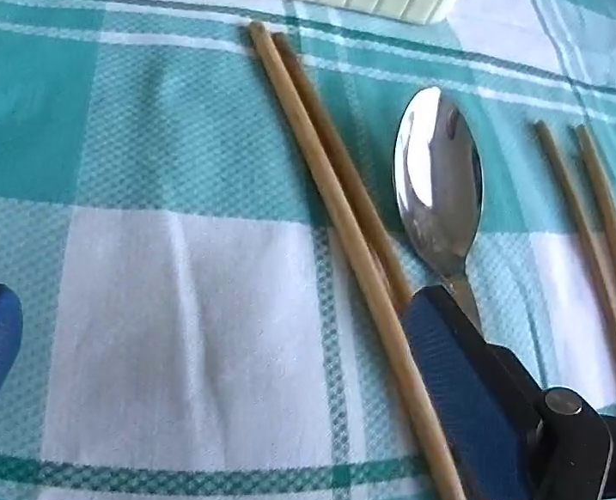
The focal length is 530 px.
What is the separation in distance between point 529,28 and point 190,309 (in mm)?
257

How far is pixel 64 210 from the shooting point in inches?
5.64

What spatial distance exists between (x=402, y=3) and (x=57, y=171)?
17.1 cm

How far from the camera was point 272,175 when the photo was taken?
17.3cm

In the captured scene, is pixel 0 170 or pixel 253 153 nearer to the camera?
pixel 0 170

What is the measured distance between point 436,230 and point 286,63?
8.5 cm

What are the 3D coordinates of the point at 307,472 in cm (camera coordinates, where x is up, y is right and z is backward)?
(-6.0, 0.2, -13.6)

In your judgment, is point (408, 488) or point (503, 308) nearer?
point (408, 488)

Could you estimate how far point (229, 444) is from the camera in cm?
13.2

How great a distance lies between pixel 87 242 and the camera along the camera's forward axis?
14.2cm

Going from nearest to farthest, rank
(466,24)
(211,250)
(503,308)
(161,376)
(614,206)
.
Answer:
(161,376)
(211,250)
(503,308)
(614,206)
(466,24)

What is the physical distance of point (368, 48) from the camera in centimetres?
21.9

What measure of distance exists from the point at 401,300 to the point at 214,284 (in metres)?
0.059

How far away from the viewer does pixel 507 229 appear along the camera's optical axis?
19.9 centimetres

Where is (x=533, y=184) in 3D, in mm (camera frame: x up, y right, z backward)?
(24, 99, -217)

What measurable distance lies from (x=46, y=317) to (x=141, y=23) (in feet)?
0.393

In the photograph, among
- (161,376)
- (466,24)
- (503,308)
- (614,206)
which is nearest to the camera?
(161,376)

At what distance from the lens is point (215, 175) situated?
16.6cm

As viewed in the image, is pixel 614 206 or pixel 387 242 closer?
pixel 387 242

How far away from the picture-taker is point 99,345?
0.131 metres

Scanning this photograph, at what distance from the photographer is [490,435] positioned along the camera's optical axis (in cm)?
8.5

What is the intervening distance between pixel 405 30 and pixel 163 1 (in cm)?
11.5

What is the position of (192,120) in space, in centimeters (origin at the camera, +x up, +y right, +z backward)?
(4.3, -3.9, -17.2)
